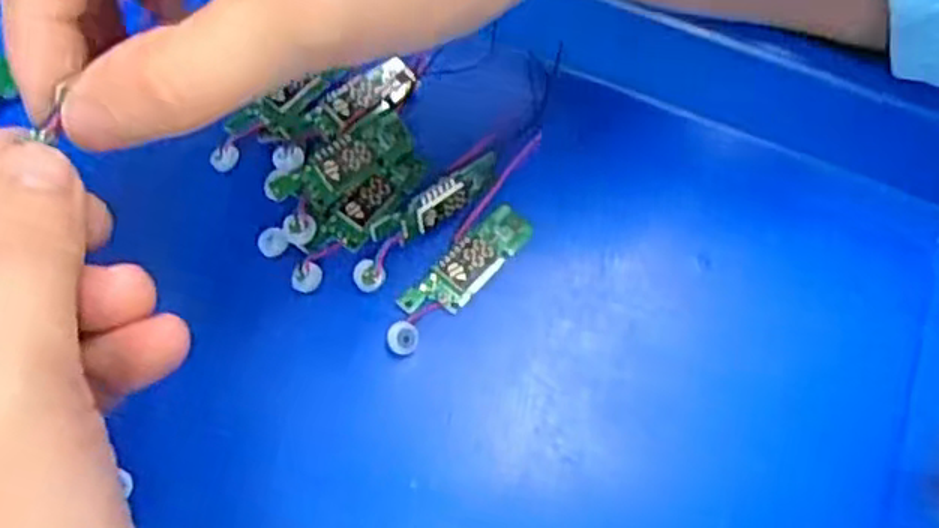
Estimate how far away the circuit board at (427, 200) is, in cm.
23.8
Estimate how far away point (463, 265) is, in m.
0.24
